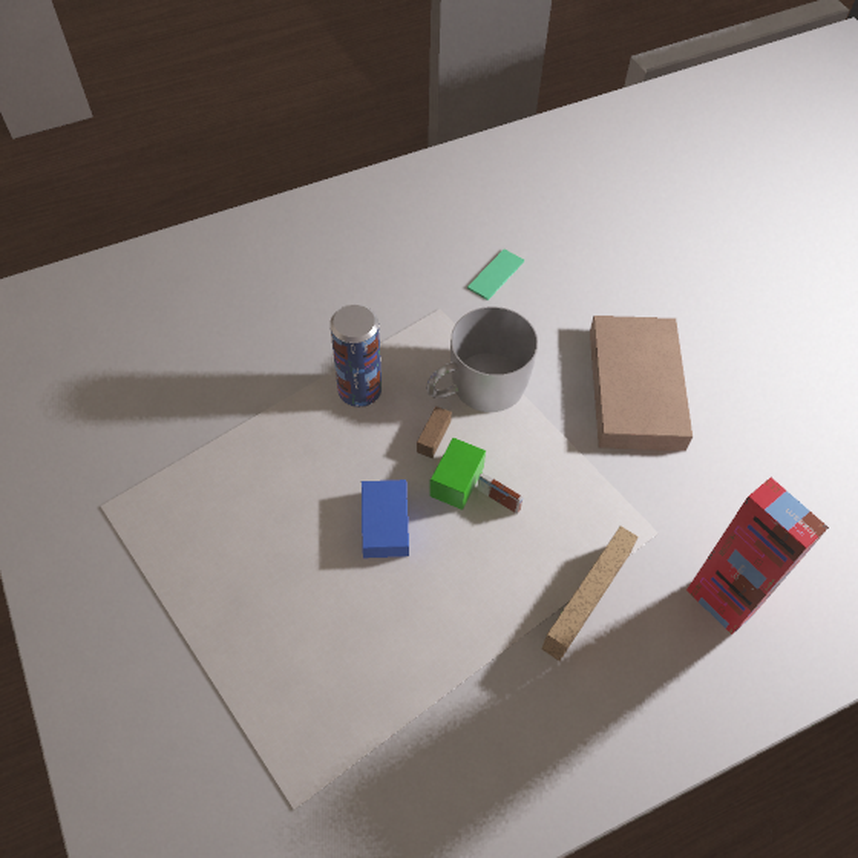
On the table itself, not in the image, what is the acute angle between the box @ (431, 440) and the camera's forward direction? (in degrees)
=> 22°.
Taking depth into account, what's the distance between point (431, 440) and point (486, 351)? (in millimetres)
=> 158 millimetres.
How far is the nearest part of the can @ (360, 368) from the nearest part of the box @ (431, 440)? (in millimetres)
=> 71 millimetres.
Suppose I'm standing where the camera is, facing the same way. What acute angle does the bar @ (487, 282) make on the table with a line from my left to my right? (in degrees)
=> 53°.
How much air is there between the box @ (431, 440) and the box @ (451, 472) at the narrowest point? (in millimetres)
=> 18 millimetres.
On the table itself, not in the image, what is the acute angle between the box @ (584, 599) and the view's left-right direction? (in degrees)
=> 54°.
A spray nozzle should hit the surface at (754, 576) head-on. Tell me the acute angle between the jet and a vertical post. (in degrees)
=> 90°.
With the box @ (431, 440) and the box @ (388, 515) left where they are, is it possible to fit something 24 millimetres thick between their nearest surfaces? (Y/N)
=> Y.
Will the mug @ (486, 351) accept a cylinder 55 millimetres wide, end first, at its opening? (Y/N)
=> Y.
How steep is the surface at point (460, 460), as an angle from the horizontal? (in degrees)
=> 0°.
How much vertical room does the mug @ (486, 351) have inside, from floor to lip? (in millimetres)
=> 81 millimetres.
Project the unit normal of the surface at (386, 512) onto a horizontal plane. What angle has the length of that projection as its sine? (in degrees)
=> 0°.
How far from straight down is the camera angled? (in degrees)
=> 32°.
